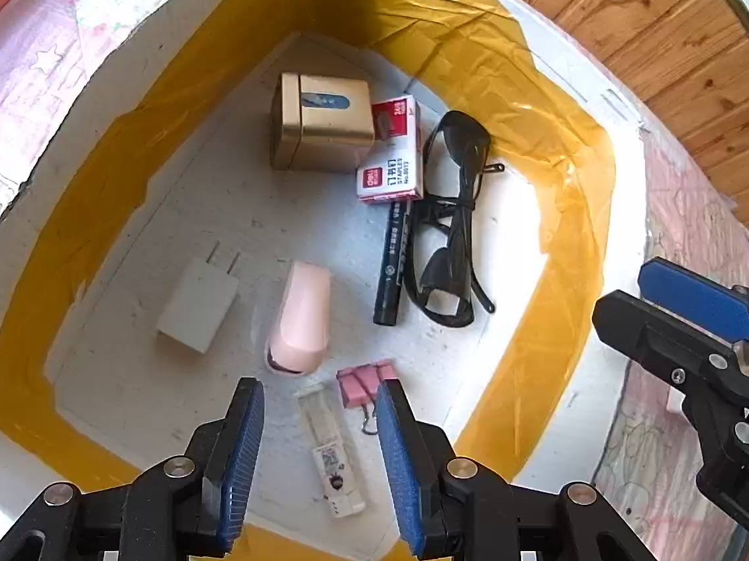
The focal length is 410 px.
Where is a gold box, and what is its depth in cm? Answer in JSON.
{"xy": [322, 125], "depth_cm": 20.4}
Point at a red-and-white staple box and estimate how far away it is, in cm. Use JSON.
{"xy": [392, 158], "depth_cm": 23.4}
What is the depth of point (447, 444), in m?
0.084
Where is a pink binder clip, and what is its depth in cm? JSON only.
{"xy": [365, 380], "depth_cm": 22.5}
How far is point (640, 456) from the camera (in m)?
0.274
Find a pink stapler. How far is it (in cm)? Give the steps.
Pixel: (302, 317)
Opposite edges: (278, 313), (329, 327)
Size in pixels = √((329 − 278)² + (327 − 313)²) = 53 px
Real size ≈ 2.5 cm
Distance = focal length × real size ÷ size in pixels = 410 × 2.5 ÷ 53 = 19.3 cm
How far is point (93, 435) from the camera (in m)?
0.189
